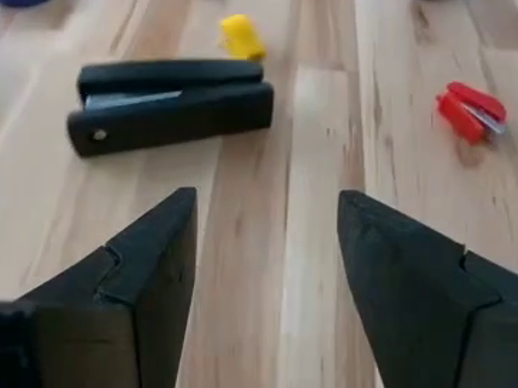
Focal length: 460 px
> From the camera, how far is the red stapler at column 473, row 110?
Around 28.9 centimeters.
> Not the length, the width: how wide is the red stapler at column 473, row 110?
It's about 4.1 centimeters across.
